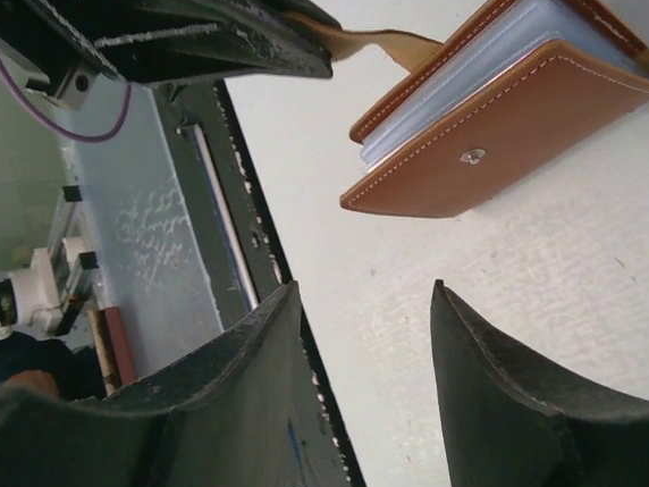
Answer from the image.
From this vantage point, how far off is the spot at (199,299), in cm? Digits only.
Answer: 52
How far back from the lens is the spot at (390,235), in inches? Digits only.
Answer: 11
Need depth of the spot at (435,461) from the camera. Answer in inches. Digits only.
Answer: 11
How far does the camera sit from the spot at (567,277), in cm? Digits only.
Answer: 20
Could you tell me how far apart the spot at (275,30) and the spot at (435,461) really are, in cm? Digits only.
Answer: 25
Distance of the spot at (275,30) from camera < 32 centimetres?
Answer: Yes.
